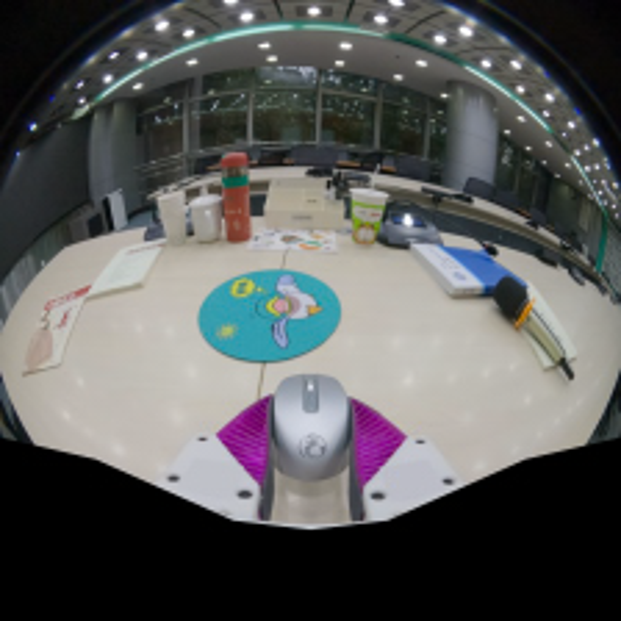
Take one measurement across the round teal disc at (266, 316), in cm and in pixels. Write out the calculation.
Actual size ≈ 21.0 cm
Edges: (200, 316), (339, 316)
Size in pixels = 339 − 200 = 139 px
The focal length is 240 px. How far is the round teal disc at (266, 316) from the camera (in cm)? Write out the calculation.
Distance from the camera = focal length × actual size ÷ size in pixels = 240 × 21.0 ÷ 139 = 36.3 cm
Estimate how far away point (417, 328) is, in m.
0.344
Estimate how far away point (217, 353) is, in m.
0.293
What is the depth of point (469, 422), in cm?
21.4
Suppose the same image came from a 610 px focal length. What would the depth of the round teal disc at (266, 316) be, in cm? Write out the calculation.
Distance from the camera = focal length × actual size ÷ size in pixels = 610 × 21.0 ÷ 139 = 92.2 cm
